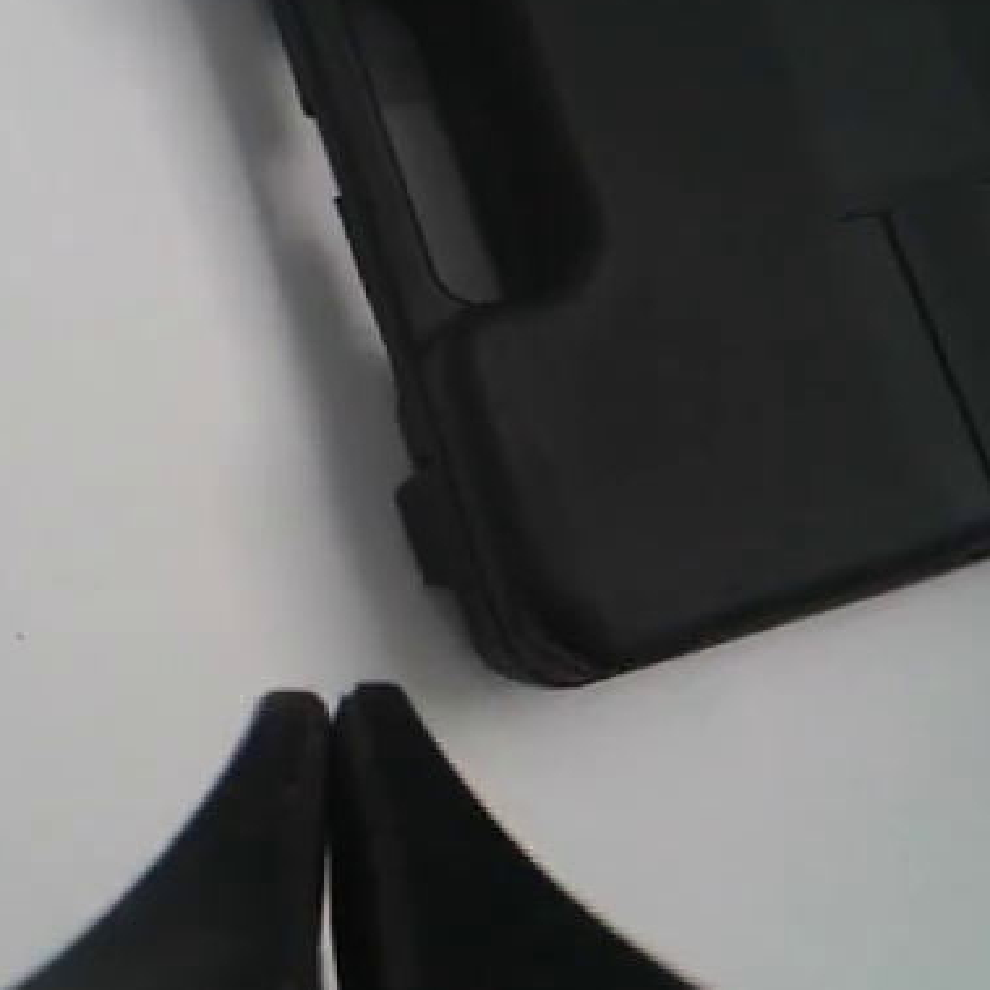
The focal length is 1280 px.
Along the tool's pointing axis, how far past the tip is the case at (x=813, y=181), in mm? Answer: The along-axis distance from the fingertips to the case at (x=813, y=181) works out to 200 mm.
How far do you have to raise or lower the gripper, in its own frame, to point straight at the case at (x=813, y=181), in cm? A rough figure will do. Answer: The TCP, moving up or down in the end effector's frame to center on the case at (x=813, y=181), needs to go 3 cm up.
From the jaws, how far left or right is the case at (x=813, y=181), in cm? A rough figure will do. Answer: The off-center distance of the case at (x=813, y=181) from the gripper centerline is 11 cm to the right.
